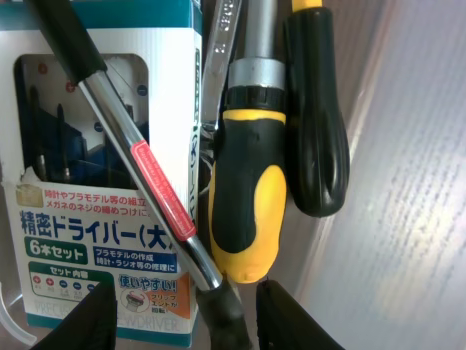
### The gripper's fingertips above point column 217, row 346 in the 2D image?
yes

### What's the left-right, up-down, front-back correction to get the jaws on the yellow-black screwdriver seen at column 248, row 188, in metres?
0.017 meters right; 0.023 meters up; 0.024 meters forward

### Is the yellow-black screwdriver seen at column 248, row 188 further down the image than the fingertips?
no

